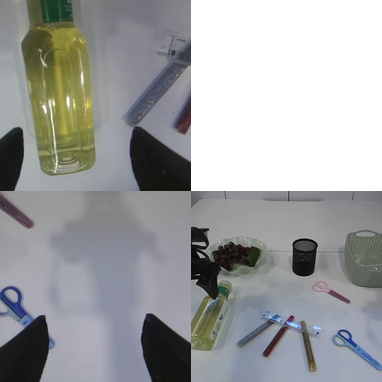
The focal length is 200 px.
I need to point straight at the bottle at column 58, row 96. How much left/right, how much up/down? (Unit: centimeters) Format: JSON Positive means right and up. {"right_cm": -1.6, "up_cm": 0.4}
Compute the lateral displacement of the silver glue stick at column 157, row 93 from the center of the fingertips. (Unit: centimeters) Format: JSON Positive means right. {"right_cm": 10.0}
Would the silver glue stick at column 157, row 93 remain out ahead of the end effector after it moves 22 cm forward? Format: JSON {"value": false}
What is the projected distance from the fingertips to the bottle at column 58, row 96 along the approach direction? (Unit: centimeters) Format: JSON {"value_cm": 6.1}
